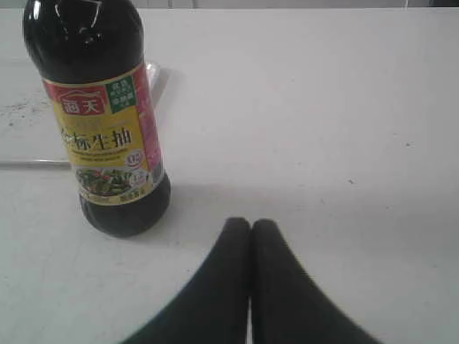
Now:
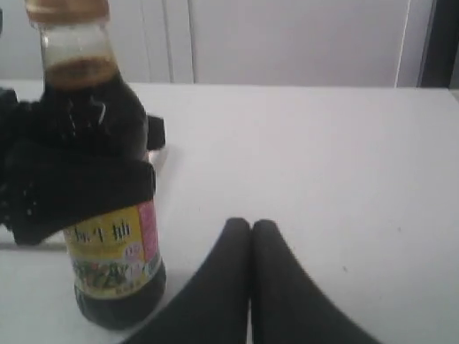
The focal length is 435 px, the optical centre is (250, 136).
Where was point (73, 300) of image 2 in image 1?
[79, 208]
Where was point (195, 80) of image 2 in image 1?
[195, 6]
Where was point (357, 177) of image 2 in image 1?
[362, 95]
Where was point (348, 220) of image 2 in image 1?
[351, 137]
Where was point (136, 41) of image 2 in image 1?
out of view
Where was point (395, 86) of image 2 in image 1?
[406, 6]
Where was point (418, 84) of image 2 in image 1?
[430, 4]
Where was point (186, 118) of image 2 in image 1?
[186, 41]
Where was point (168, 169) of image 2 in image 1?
[170, 90]
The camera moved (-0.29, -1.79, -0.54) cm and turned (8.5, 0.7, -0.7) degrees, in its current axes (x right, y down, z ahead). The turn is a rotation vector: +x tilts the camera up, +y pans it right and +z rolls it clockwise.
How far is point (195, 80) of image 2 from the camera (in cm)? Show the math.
Same point in image 1: (195, 6)
Lens distortion: small
With the camera's turn undone = (195, 6) rotated by (-8.5, -0.7, 0.7) degrees = (193, 73)
Parallax in y = 73 - 80 = -7 px, too small to triangulate
Depth: about 126.7 cm
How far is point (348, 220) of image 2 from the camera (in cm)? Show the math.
Same point in image 1: (351, 137)
Lens distortion: small
With the camera's turn undone = (351, 137) rotated by (-8.5, -0.7, 0.7) degrees = (346, 203)
Parallax in y = 203 - 220 = -17 px
Pixels from centre = 203 - 136 = 67 px
Depth = (focal length * move down - pixels from centre * move ahead) / parallax = (435 * (-1.79) - 67 * (-0.54)) / (-17) = (-778.65 - (-36.18)) / (-17) = -742.47 / (-17) = 43.7 cm
